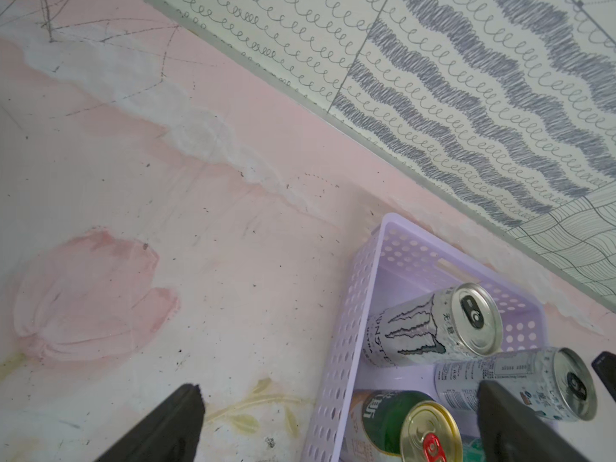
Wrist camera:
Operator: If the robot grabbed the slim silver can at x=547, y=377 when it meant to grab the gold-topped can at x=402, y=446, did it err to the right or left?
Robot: Right.
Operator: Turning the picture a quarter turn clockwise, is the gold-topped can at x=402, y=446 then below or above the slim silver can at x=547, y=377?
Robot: Above.
